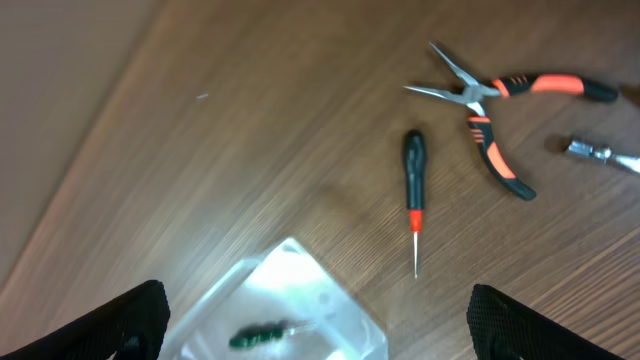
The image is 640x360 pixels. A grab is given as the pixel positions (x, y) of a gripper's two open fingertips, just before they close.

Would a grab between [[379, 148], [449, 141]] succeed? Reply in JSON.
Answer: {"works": true}

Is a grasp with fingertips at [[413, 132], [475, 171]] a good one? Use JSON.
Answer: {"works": false, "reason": "finger_hits_object"}

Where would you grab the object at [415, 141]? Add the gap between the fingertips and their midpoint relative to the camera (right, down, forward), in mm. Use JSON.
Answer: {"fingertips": [[394, 181], [434, 181]], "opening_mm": 38, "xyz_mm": [96, 2, 320]}

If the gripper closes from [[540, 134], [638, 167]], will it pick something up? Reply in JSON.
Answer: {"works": true}

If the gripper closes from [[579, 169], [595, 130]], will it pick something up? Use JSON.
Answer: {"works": true}

